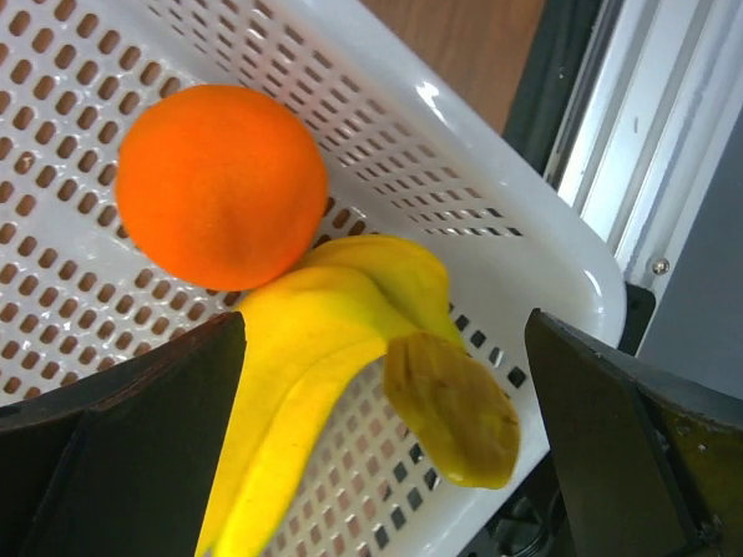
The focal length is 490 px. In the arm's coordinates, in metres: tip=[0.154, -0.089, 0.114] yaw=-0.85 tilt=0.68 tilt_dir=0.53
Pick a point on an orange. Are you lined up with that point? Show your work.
Orange: pixel (222, 177)
Where the gripper would land if lowered vertically: (373, 298)
Offset right in the image ≈ -0.049 m
Offset up in the image ≈ 0.044 m
Image right, in the arm's axes = (cos(yaw), sin(yaw)) = (cos(-0.85), sin(-0.85)) = (0.660, -0.751)
Image up, in the arm's axes = (-sin(yaw), cos(yaw)) = (0.751, 0.660)
Move = offset right · image right + offset up · image up = -0.049 · (0.660, -0.751) + 0.044 · (0.751, 0.660) = (0.001, 0.066) m
Target = tip + move = (0.154, -0.089) + (0.001, 0.066) = (0.155, -0.023) m
Length of the move = √(0.001² + 0.066²) = 0.066 m
Lined up (within 0.02 m)? 0.066 ≥ 0.02, so no
